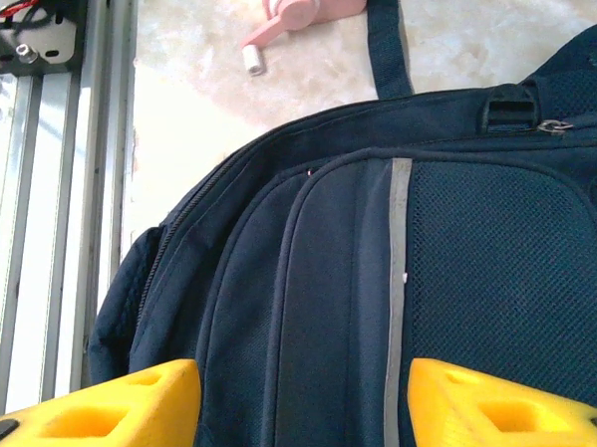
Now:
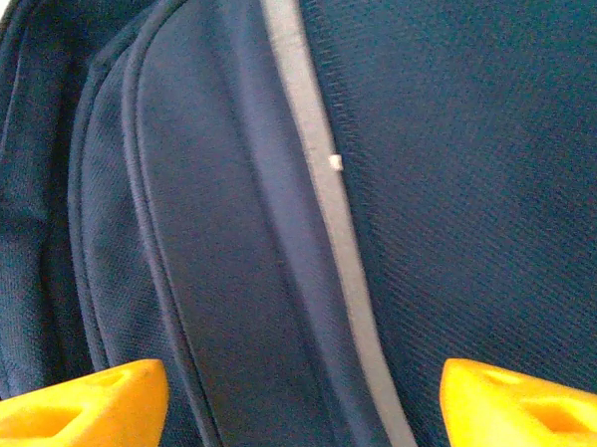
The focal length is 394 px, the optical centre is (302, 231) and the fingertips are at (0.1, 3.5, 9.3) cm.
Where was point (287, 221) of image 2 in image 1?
[366, 299]
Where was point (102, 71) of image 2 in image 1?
[281, 179]
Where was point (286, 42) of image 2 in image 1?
[396, 202]
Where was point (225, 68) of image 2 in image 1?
[358, 202]
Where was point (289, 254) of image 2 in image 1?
[361, 320]
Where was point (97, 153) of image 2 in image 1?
[259, 219]
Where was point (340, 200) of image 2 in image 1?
[400, 300]
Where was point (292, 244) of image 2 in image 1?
[364, 314]
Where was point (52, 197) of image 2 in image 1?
[220, 237]
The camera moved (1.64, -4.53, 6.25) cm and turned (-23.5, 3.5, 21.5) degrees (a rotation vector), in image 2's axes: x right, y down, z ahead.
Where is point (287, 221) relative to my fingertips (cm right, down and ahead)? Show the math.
In image 1: (366, 299)
Lens distortion: small
With the camera's turn undone = (366, 299) rotated by (23.5, -3.5, -21.5) degrees = (333, 114)
Parallax in y = 114 - 221 = -107 px
Pixels from centre = 114 - 231 = -117 px
Depth = (focal length * move down - pixels from centre * move ahead) / parallax = (394 * (-4.53) - (-117) * 6.25) / (-107) = (-1784.82 - (-731.25)) / (-107) = -1053.57 / (-107) = 9.8 cm
Right of the camera = (x - centre x) * depth / focal length = (287 - 302) * 9.8 / 394 = -0.4 cm
Down from the camera = (y - centre y) * depth / focal length = (221 - 231) * 9.8 / 394 = -0.2 cm
Offset = (right, down, depth) - fingertips = (-0.4, -0.2, 9.8) - (0.1, 3.5, 9.3) = (-0.5, -3.7, 0.5) cm
Between the fingers? no
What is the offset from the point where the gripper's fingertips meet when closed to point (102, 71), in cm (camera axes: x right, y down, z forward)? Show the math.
In image 1: (281, 179)
Lens distortion: small
With the camera's turn undone = (281, 179) rotated by (23.5, -3.5, -21.5) degrees = (198, 17)
Parallax in x = 198 - 102 = 96 px
Pixels from centre = 198 - 302 = -104 px
Depth = (focal length * move right - pixels from centre * move ahead) / parallax = (394 * 1.64 - (-104) * 6.25) / 96 = (646.16 - (-650)) / 96 = 1296.16 / 96 = 13.5 cm
Right of the camera: about -7.0 cm
Down from the camera: about -5.6 cm
Offset = (right, down, depth) - fingertips = (-7.0, -5.6, 13.5) - (0.1, 3.5, 9.3) = (-7.1, -9.1, 4.2) cm
Between the fingers? no
